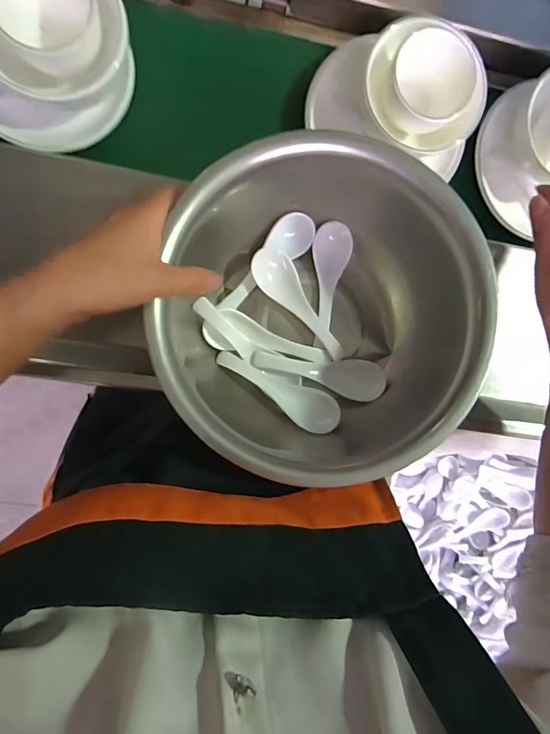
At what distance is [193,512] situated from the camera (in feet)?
0.783

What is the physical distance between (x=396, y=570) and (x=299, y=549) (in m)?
0.055

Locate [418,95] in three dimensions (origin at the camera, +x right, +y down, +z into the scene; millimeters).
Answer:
(141, -267, 404)

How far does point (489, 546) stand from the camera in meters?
0.757

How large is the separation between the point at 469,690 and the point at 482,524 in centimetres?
63.8

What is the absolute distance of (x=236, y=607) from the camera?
7.50 inches

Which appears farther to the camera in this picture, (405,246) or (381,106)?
(381,106)

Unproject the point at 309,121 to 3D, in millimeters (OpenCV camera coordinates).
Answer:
(33, -238, 399)

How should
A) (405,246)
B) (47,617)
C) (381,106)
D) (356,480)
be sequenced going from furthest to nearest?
(381,106) > (405,246) > (356,480) > (47,617)

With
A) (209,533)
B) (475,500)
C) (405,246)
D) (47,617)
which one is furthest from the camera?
(475,500)

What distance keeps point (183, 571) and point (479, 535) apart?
2.460 feet

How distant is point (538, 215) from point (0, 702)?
0.454m

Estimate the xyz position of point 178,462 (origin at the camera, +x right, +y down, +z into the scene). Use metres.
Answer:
(-0.077, 0.076, 0.329)

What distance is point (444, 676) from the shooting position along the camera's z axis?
185 mm

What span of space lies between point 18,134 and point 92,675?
1.385 feet

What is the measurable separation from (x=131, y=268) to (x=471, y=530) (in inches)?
29.58

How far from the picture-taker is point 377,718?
173mm

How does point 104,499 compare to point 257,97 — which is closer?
point 104,499

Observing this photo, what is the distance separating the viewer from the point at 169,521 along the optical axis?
8.90 inches

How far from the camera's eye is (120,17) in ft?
1.103

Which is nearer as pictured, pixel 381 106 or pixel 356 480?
pixel 356 480

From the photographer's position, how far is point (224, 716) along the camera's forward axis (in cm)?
16.1

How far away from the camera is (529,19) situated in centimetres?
44.5
